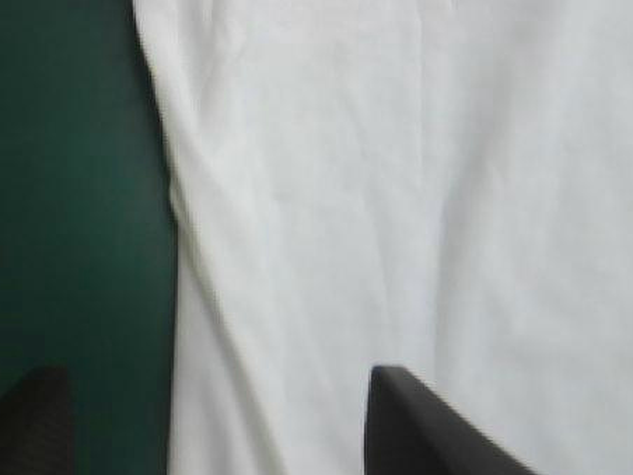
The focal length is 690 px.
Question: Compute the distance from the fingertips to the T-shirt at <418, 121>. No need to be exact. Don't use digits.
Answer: Fourteen centimetres

